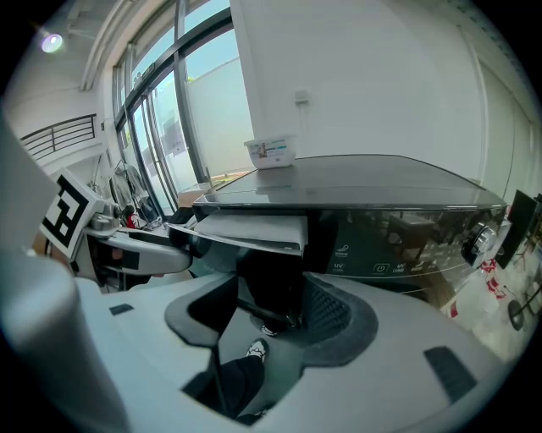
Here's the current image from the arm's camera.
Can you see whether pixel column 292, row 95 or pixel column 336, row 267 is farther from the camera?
pixel column 292, row 95
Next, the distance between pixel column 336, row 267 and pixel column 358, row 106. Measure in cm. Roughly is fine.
97 cm
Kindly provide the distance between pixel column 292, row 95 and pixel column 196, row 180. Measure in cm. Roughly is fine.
143 cm
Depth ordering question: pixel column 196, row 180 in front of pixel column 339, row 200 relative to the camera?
no
